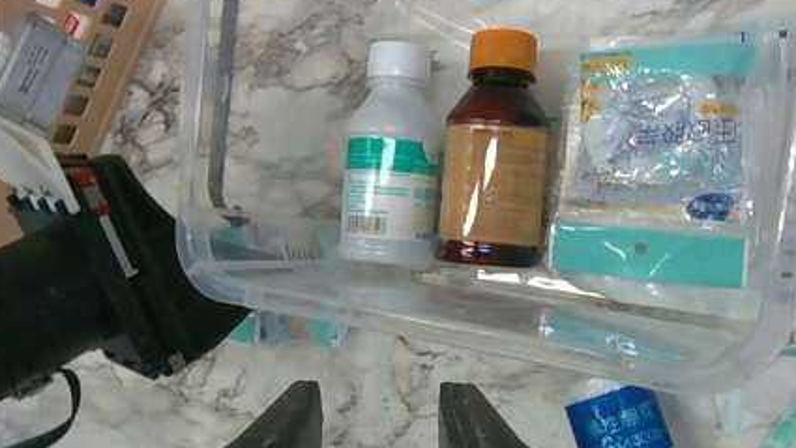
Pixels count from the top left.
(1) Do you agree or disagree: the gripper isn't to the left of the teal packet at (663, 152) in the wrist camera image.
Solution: disagree
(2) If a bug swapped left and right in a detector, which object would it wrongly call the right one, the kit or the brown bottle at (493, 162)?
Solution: the kit
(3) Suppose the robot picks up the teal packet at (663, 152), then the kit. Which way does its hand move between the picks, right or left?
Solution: left
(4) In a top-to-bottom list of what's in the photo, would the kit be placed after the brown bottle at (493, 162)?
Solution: yes
